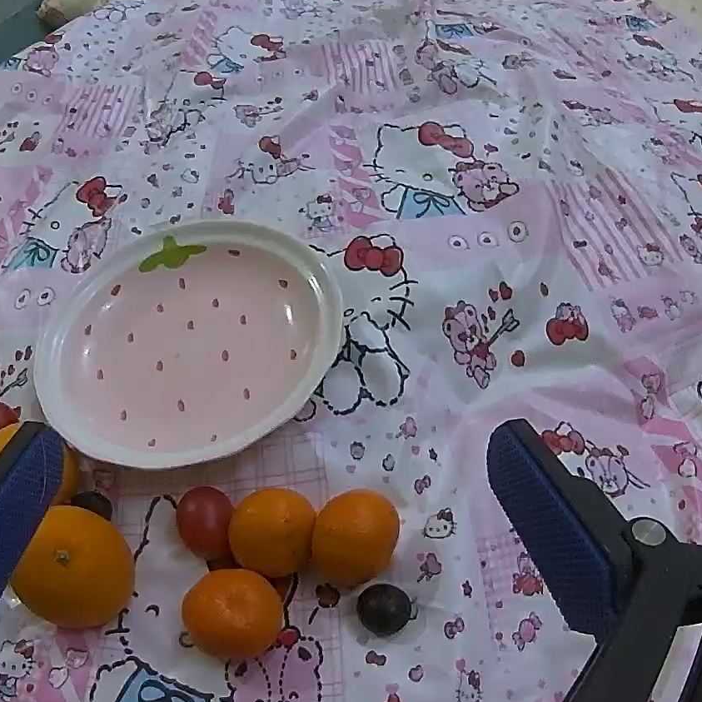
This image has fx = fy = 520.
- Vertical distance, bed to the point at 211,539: 2 centimeters
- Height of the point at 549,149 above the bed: 2 centimeters
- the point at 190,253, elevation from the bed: 0 centimeters
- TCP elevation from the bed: 13 centimeters
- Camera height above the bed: 25 centimeters
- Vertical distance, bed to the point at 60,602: 4 centimeters
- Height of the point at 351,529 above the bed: 3 centimeters
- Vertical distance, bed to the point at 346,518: 3 centimeters
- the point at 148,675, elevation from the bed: 2 centimeters
